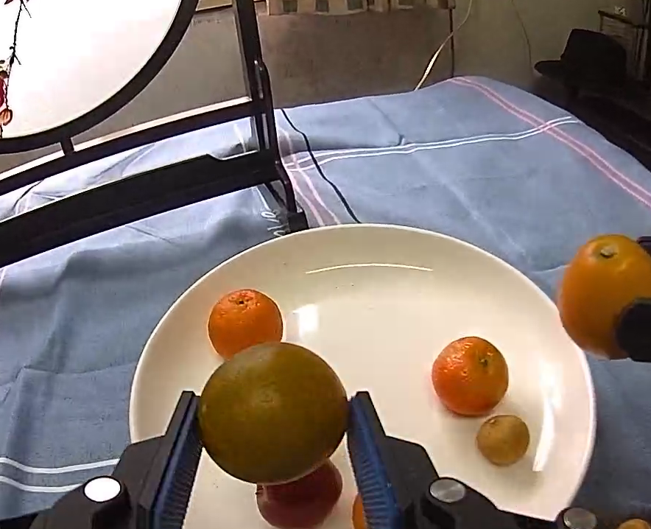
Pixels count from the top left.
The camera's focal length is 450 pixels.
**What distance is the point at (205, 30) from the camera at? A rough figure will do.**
about 92 centimeters

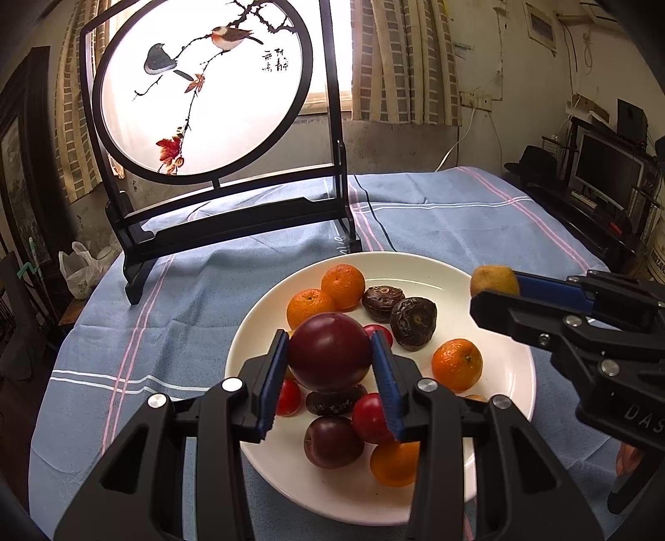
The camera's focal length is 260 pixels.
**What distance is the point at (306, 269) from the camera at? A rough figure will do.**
about 27 centimeters

